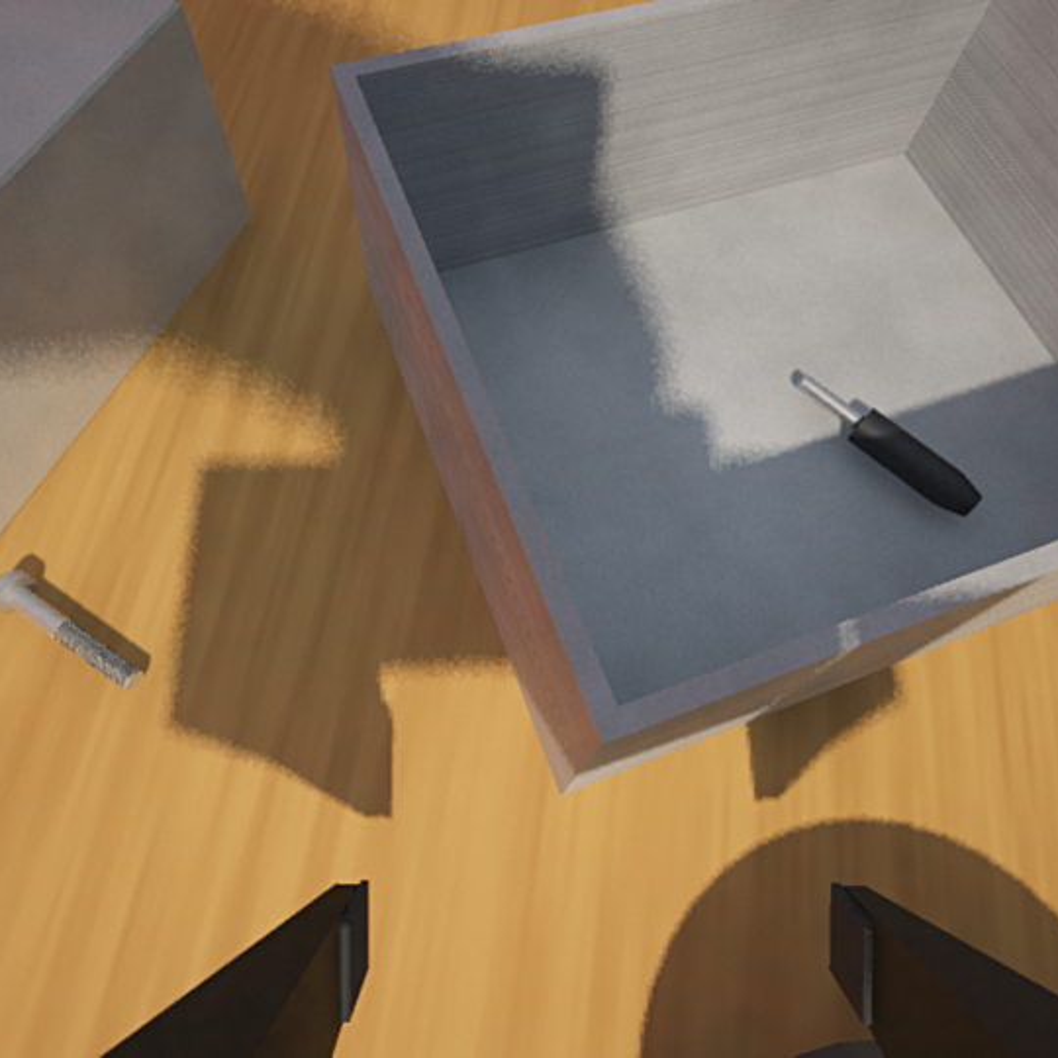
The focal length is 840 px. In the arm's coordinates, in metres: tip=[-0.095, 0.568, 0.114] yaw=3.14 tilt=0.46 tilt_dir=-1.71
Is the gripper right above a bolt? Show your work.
Bolt: pixel (59, 627)
Going straight down, the gripper lands at: (575, 919)
Error right in the image ≈ -0.108 m
Error up in the image ≈ 0.055 m
Image right, in the arm's axes = (cos(yaw), sin(yaw)) = (cos(3.14), sin(3.14)) = (-1.000, 0.002)
Image up, in the arm's axes = (-sin(yaw), cos(yaw)) = (-0.002, -1.000)
Move = error right × image right + error up × image up = -0.108 × (-1.000, 0.002) + 0.055 × (-0.002, -1.000) = (0.108, -0.055) m
Goal = tip + move = (-0.095, 0.568) + (0.108, -0.055) = (0.013, 0.513) m
Length of the move = √(0.108² + (-0.055)²) = 0.121 m
Lined up (within 0.02 m)? 0.121 ≥ 0.02, so no
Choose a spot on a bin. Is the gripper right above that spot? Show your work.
Bin: pixel (765, 255)
Going straight down, the gripper lands at: (575, 919)
Error right in the image ≈ 0.056 m
Error up in the image ≈ 0.168 m
Image right, in the arm's axes = (cos(yaw), sin(yaw)) = (cos(3.14), sin(3.14)) = (-1.000, 0.002)
Image up, in the arm's axes = (-sin(yaw), cos(yaw)) = (-0.002, -1.000)
Move = error right × image right + error up × image up = 0.056 × (-1.000, 0.002) + 0.168 × (-0.002, -1.000) = (-0.056, -0.168) m
Goal = tip + move = (-0.095, 0.568) + (-0.056, -0.168) = (-0.151, 0.400) m
Length of the move = √((-0.056)² + (-0.168)²) = 0.177 m
Lined up (within 0.02 m)? 0.177 ≥ 0.02, so no
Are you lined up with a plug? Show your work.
Plug: pixel (900, 453)
Going straight down, the gripper lands at: (575, 919)
Error right in the image ≈ 0.079 m
Error up in the image ≈ 0.101 m
Image right, in the arm's axes = (cos(yaw), sin(yaw)) = (cos(3.14), sin(3.14)) = (-1.000, 0.002)
Image up, in the arm's axes = (-sin(yaw), cos(yaw)) = (-0.002, -1.000)
Move = error right × image right + error up × image up = 0.079 × (-1.000, 0.002) + 0.101 × (-0.002, -1.000) = (-0.079, -0.101) m
Goal = tip + move = (-0.095, 0.568) + (-0.079, -0.101) = (-0.174, 0.467) m
Length of the move = √((-0.079)² + (-0.101)²) = 0.128 m
Lined up (within 0.02 m)? 0.128 ≥ 0.02, so no
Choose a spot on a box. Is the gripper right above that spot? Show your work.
Box: pixel (6, 241)
Going straight down, the gripper lands at: (575, 919)
Error right in the image ≈ -0.112 m
Error up in the image ≈ 0.118 m
Image right, in the arm's axes = (cos(yaw), sin(yaw)) = (cos(3.14), sin(3.14)) = (-1.000, 0.002)
Image up, in the arm's axes = (-sin(yaw), cos(yaw)) = (-0.002, -1.000)
Move = error right × image right + error up × image up = -0.112 × (-1.000, 0.002) + 0.118 × (-0.002, -1.000) = (0.112, -0.118) m
Goal = tip + move = (-0.095, 0.568) + (0.112, -0.118) = (0.017, 0.450) m
Length of the move = √(0.112² + (-0.118)²) = 0.163 m
Lined up (within 0.02 m)? 0.163 ≥ 0.02, so no
